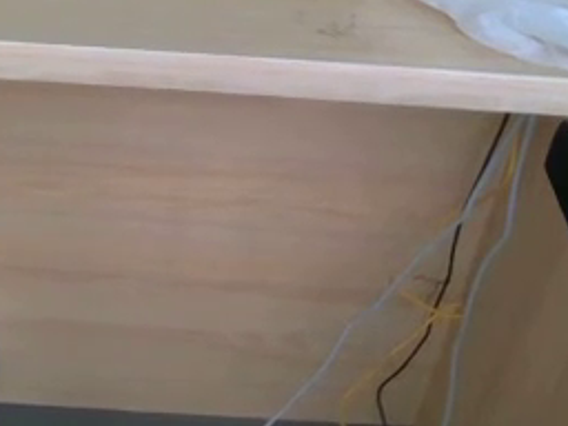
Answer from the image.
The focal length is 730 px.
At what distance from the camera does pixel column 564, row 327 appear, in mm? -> 749
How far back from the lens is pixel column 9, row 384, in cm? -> 107.5
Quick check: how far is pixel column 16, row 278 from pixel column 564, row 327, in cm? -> 65.9
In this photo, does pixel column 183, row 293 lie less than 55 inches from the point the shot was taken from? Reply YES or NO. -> YES
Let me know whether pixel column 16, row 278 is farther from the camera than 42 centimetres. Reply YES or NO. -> YES
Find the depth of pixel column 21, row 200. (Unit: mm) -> 868
